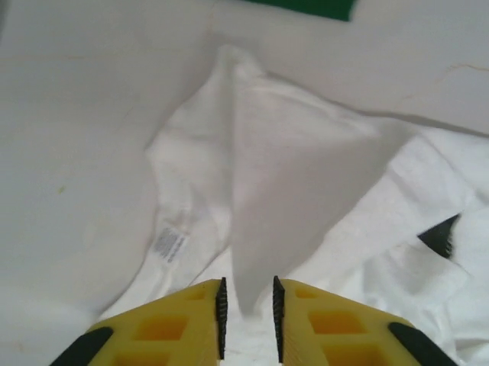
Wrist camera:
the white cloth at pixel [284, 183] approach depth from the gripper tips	6.4 inches
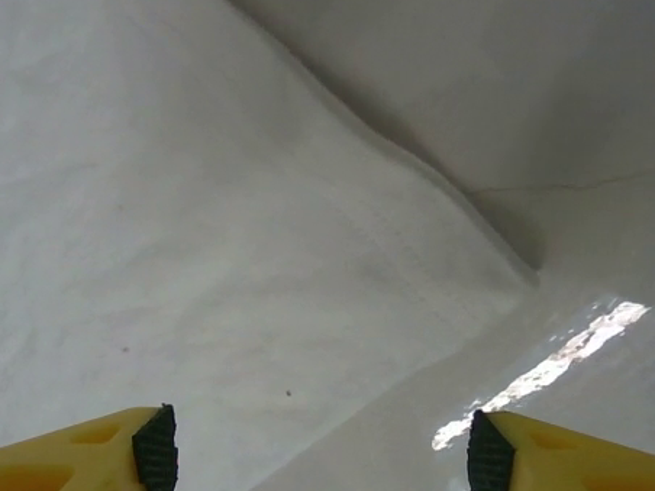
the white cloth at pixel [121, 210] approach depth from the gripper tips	3.0 inches
